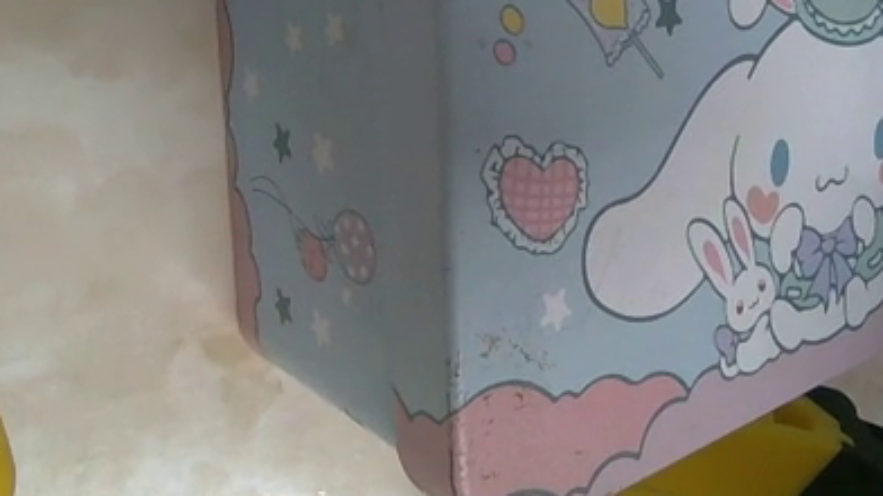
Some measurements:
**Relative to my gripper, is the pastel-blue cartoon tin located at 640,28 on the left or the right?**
right

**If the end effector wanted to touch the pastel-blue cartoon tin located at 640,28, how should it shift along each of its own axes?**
right: 27 mm, up: 28 mm, forward: 54 mm

